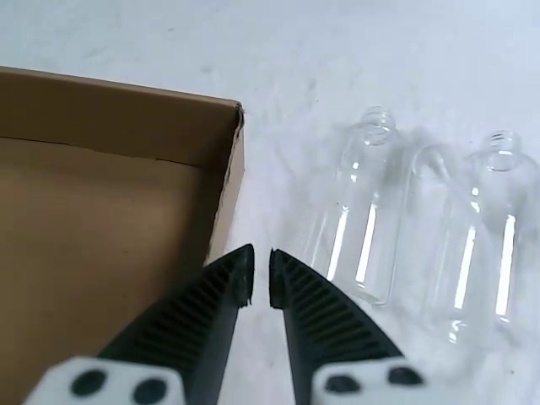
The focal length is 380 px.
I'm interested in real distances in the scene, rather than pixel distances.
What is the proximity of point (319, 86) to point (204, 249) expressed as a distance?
0.444 ft

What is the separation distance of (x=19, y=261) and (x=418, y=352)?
0.195m

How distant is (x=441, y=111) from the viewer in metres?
0.251

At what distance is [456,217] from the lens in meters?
0.213

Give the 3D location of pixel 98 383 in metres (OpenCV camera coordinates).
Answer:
(-0.034, 0.034, 0.072)

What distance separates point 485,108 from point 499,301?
0.431ft

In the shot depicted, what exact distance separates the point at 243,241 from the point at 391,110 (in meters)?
0.132

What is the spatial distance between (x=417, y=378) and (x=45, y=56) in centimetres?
28.2

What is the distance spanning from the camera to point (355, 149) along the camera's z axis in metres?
0.231

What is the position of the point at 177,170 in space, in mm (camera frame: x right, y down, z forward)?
(-57, -18, 217)

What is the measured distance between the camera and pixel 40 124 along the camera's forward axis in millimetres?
205

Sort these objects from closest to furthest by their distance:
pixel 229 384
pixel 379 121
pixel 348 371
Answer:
1. pixel 348 371
2. pixel 229 384
3. pixel 379 121

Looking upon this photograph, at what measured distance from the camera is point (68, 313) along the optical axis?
17.5 centimetres

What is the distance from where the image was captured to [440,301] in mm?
190

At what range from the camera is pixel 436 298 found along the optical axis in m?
0.191

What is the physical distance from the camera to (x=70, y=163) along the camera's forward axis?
0.212 metres

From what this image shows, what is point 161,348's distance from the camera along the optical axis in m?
0.086

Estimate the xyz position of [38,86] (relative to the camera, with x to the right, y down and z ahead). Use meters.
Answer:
(-0.114, -0.055, 0.182)

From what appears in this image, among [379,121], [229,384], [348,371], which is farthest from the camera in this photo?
[379,121]

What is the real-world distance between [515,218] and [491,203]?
0.015 metres

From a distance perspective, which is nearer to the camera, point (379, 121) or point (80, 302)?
point (80, 302)

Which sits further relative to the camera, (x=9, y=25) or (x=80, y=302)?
(x=9, y=25)

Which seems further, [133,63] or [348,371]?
[133,63]
